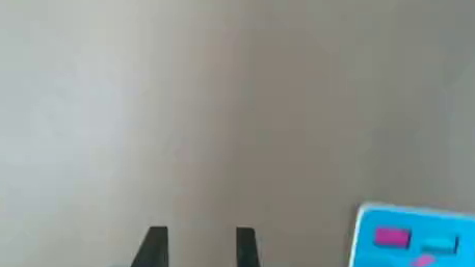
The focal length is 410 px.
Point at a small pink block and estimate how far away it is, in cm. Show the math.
Pixel: (392, 237)
Endpoints: (376, 235), (410, 239)
Size in the image = √((410 − 376)² + (239 − 235)²) = 34 px
Physical size ≈ 2.4 cm
Depth = focal length × physical size ÷ size in the image = 410 × 2.4 ÷ 34 = 28.9 cm
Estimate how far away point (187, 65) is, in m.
0.278
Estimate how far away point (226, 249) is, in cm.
29.4
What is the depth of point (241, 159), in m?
0.284
